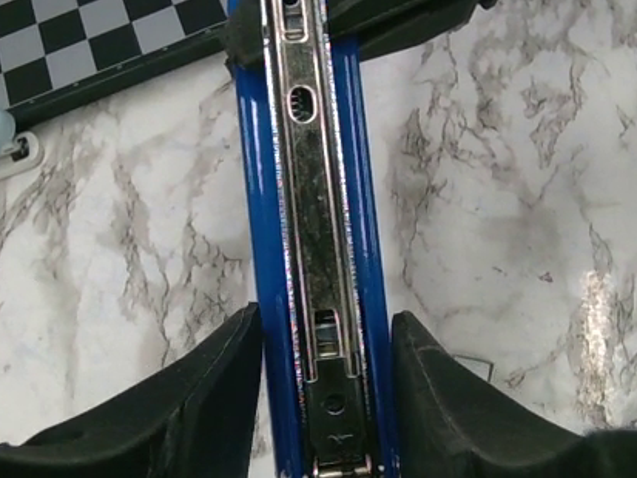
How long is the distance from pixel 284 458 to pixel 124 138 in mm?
384

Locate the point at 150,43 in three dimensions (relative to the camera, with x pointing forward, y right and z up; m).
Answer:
(0.474, -0.129, 0.150)

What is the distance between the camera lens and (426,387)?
9.4cm

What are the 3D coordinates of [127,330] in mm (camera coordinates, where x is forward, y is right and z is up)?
(408, -127, -61)

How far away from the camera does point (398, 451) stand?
0.426ft

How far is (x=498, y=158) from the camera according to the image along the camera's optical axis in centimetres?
41.6

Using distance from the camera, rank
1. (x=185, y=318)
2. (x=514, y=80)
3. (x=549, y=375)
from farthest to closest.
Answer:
1. (x=514, y=80)
2. (x=185, y=318)
3. (x=549, y=375)

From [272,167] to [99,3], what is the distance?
421mm

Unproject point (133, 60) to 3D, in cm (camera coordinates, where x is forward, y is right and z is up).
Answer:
(47.1, -14.1, 13.6)

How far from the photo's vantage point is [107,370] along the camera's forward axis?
1.309 feet

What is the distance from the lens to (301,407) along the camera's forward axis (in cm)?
13.0

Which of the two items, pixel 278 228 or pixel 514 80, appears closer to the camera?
pixel 278 228

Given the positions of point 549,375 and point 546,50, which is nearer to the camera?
point 549,375

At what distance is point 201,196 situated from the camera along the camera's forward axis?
1.443ft

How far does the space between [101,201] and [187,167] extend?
6.8 centimetres

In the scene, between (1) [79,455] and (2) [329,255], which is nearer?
(1) [79,455]

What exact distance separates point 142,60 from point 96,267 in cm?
16.2

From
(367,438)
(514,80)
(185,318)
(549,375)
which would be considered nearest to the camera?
(367,438)

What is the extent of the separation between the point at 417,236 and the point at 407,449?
0.302 m

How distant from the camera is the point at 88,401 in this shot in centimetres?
39.3

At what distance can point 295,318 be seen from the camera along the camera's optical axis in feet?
0.435

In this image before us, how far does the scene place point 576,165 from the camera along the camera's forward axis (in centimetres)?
40.5

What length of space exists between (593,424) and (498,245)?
0.123 m
